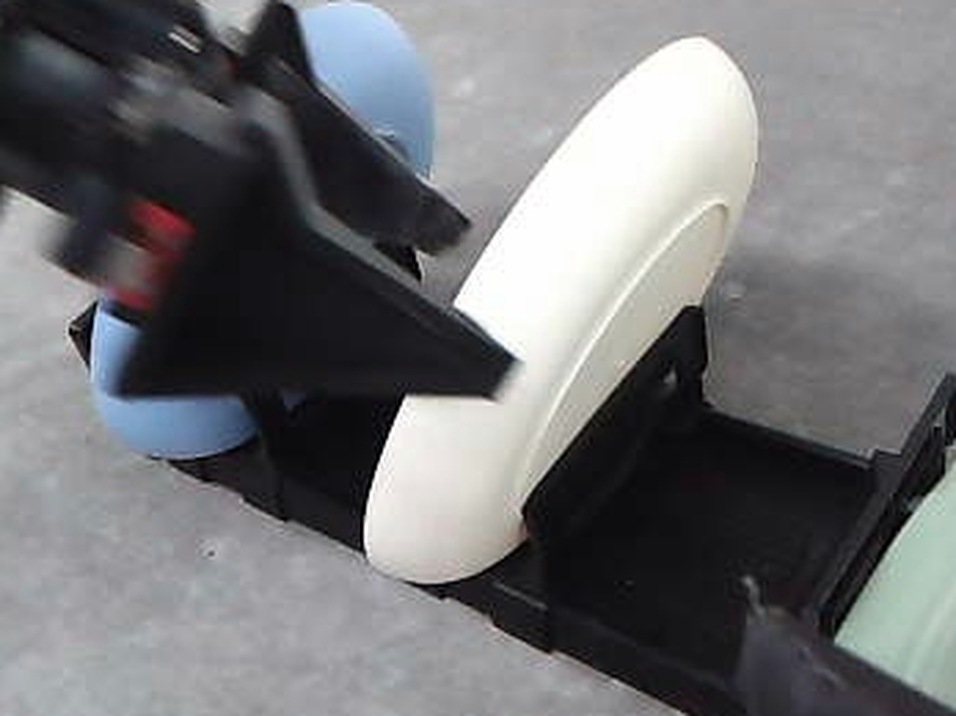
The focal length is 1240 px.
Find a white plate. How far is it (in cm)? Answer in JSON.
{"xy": [610, 243], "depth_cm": 33.9}
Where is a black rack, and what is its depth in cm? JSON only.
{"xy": [679, 510], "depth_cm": 46.1}
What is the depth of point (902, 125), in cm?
59.2
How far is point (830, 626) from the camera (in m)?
0.370
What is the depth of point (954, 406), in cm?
39.3
